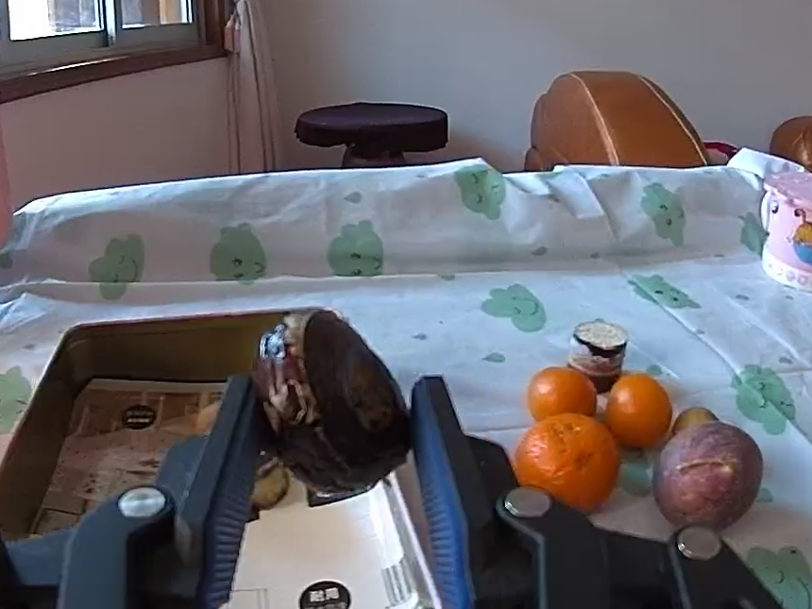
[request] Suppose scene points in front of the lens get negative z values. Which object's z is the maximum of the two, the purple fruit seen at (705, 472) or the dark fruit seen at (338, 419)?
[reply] the dark fruit
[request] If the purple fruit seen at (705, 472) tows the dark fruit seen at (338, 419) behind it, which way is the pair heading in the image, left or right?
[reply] right
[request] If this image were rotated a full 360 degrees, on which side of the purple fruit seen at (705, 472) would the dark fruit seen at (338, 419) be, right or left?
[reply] left
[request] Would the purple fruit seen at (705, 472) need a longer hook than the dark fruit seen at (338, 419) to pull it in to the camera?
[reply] yes
